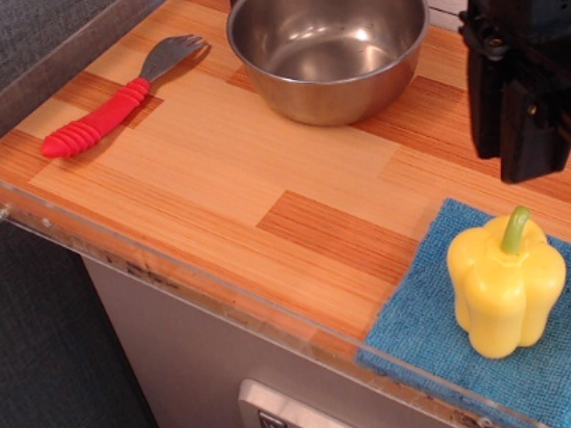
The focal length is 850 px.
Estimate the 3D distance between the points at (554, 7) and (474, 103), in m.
0.061
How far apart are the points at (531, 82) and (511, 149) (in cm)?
3.1
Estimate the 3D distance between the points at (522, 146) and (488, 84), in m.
0.034
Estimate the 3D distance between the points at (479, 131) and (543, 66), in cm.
5.3
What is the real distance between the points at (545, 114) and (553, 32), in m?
0.029
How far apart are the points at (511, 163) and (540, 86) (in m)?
0.038
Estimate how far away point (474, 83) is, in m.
0.339
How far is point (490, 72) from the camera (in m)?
0.333
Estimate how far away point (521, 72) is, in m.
0.320
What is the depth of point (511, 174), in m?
0.329
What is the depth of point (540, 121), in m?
0.309
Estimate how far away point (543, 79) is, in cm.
30.3
